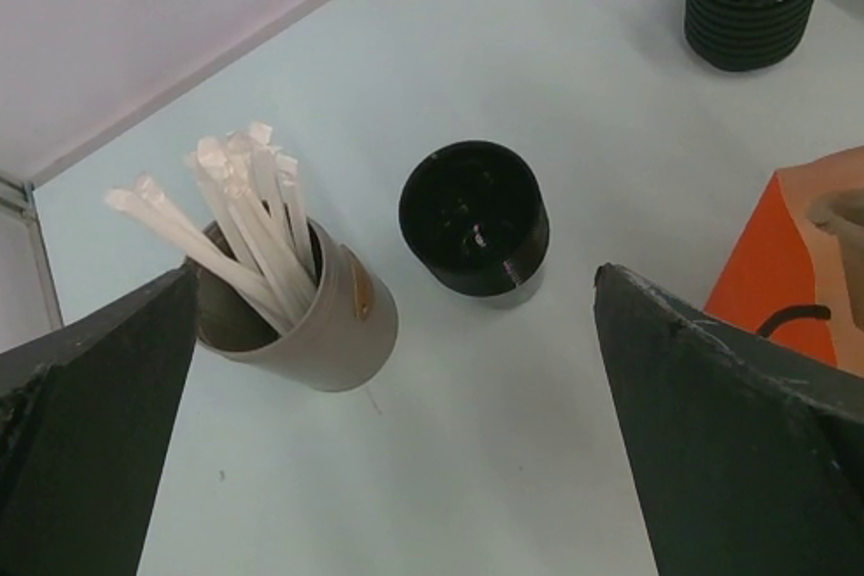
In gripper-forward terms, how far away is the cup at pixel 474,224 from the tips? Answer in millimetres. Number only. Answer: 221
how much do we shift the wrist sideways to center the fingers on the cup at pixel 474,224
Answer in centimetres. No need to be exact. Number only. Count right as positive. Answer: 6
